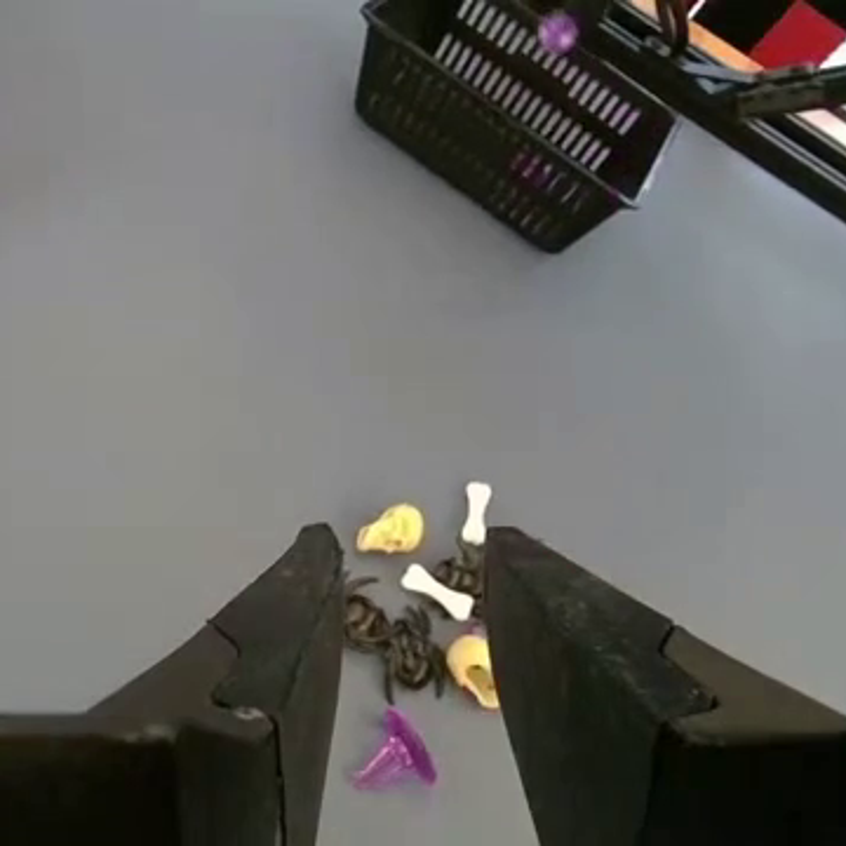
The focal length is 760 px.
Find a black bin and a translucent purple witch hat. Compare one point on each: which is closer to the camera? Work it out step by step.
Black bin: at (466, 116), depth: about 34.9 cm
Translucent purple witch hat: at (398, 760), depth: about 22.2 cm
Depths: 22.2 < 34.9
Answer: translucent purple witch hat
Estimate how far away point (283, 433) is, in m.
0.269
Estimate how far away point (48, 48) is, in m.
0.330
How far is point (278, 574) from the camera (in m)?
0.087
